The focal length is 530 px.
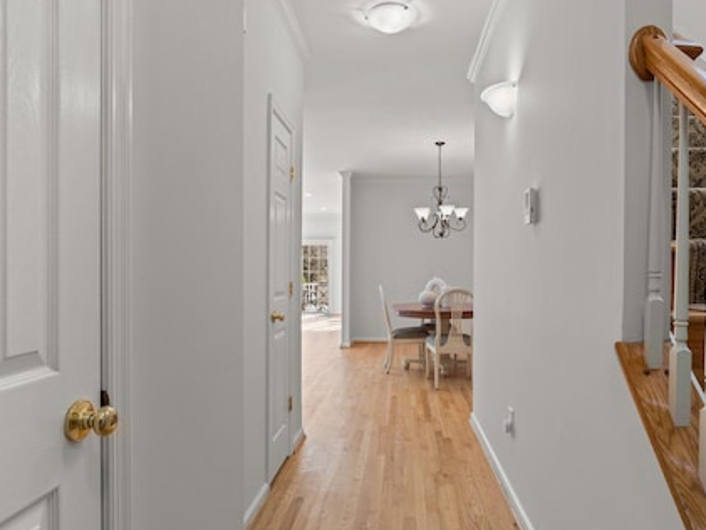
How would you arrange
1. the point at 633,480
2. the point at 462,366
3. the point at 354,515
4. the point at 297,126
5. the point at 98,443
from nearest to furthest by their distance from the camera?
the point at 98,443, the point at 633,480, the point at 354,515, the point at 297,126, the point at 462,366

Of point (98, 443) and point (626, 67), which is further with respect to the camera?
point (626, 67)

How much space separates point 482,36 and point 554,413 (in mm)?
2442

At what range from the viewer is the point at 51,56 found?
92 cm

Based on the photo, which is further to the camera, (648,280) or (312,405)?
(312,405)

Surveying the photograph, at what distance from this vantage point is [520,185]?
95.9 inches

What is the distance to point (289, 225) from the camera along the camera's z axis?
3.43m

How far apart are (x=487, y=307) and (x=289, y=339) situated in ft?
4.16

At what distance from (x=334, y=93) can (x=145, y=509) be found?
3.91 metres

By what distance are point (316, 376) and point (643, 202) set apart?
504cm

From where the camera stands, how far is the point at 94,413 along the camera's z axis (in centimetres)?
98

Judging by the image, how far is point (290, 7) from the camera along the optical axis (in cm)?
306

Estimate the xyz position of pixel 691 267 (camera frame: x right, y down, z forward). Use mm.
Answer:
(1124, 9, 1677)

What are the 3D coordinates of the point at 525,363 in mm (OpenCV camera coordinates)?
(775, 438, 2321)

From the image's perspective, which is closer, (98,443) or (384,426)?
(98,443)

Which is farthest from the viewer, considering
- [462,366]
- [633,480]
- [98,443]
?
[462,366]

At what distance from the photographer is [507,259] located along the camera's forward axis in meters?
2.72

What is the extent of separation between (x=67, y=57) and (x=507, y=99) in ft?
6.81

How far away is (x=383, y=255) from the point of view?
29.1 ft

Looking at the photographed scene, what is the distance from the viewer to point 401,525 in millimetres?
2425

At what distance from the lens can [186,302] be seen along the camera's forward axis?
138 cm

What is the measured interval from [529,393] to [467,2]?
2.12m

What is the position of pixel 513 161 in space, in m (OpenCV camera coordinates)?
(0.80, -0.51, 2.57)
